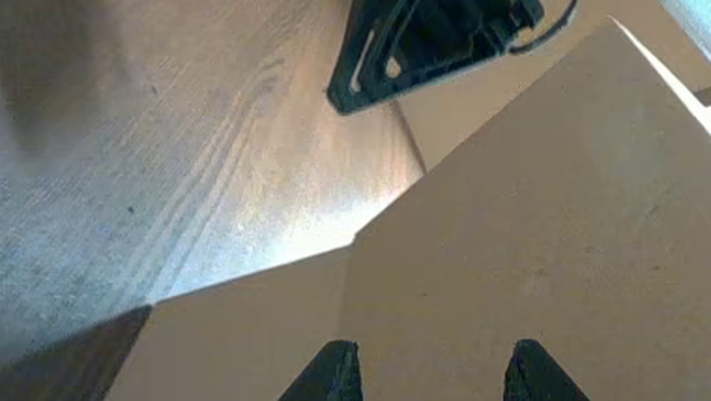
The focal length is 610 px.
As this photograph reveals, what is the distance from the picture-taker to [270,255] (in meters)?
0.399

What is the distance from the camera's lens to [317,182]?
50.6cm

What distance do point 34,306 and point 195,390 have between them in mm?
63

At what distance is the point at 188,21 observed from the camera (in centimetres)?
38.3

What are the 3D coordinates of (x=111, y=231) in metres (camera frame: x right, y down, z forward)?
(-0.102, 0.012, 0.276)

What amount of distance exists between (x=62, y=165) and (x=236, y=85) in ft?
0.570

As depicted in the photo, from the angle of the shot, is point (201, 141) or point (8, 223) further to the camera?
point (201, 141)

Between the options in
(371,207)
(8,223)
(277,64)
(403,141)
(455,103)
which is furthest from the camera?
(455,103)

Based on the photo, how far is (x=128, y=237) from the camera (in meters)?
0.285

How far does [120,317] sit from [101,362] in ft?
0.068

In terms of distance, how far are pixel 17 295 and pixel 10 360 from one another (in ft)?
0.072

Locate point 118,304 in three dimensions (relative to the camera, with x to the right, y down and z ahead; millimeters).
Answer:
(-95, 42, 269)

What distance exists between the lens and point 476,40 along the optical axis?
0.306 meters

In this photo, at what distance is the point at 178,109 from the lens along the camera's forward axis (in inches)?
13.64

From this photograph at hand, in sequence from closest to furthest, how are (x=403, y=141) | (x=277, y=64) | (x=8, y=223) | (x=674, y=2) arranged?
1. (x=8, y=223)
2. (x=674, y=2)
3. (x=277, y=64)
4. (x=403, y=141)

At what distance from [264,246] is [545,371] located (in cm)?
32.5

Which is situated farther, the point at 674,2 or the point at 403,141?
the point at 403,141

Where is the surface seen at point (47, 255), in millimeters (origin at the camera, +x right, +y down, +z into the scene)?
(-112, 20, 243)

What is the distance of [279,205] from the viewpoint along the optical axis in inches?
16.88

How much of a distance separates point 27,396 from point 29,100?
110 millimetres

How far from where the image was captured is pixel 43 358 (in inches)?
9.07

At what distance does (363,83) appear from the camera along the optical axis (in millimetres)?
304
